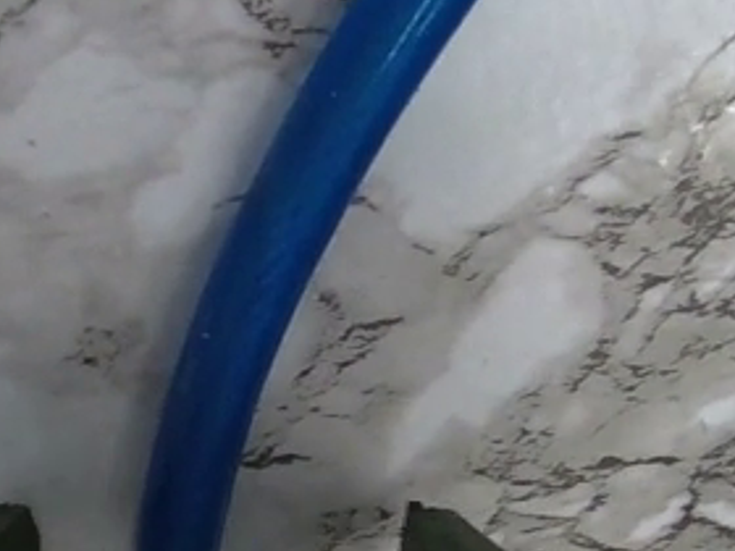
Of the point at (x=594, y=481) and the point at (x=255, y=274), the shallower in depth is the point at (x=255, y=274).
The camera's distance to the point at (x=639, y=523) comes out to 17 centimeters.
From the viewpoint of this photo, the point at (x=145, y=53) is 13 centimeters away.
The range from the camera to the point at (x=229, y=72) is 13 centimeters.
